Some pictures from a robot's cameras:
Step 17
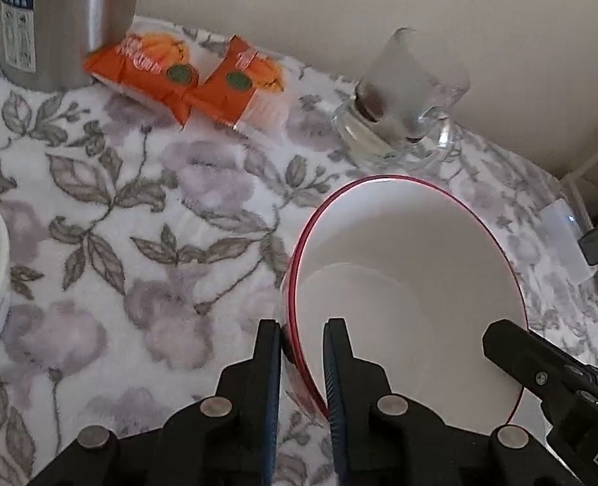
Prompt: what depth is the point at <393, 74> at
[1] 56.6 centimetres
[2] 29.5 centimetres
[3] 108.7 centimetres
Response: [2]

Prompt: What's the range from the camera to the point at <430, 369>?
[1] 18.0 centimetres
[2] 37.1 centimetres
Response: [1]

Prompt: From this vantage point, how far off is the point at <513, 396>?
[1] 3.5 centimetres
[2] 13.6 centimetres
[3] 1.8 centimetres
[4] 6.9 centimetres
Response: [2]

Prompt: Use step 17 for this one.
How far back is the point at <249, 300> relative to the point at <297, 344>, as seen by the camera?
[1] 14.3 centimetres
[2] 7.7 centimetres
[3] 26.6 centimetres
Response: [1]

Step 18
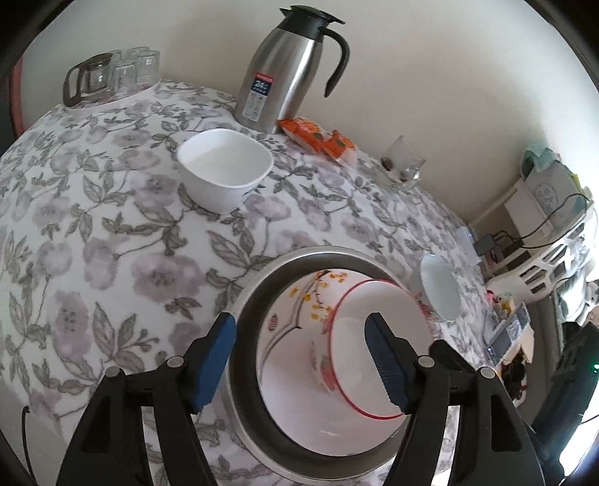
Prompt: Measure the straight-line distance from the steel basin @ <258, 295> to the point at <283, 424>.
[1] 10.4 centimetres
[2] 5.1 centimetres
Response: [1]

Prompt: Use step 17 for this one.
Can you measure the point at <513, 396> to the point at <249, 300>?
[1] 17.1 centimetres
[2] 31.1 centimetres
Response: [1]

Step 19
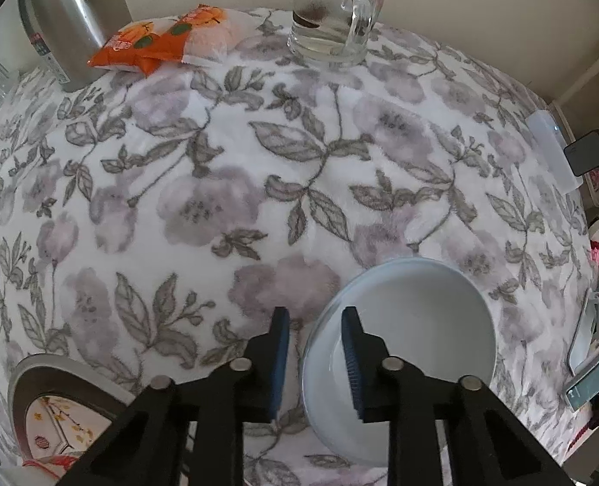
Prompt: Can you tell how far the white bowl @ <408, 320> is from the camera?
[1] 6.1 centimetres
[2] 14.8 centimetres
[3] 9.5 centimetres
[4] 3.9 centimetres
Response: [2]

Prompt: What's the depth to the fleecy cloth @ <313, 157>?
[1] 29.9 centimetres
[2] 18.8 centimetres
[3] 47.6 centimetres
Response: [2]

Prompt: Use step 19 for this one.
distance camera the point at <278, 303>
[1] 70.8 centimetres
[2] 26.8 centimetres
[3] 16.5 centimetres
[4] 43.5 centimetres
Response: [3]

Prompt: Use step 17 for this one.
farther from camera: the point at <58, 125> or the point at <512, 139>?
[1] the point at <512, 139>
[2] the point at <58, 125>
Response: [1]

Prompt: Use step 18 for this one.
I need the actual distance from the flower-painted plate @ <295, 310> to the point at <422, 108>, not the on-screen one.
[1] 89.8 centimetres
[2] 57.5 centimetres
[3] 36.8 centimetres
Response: [2]

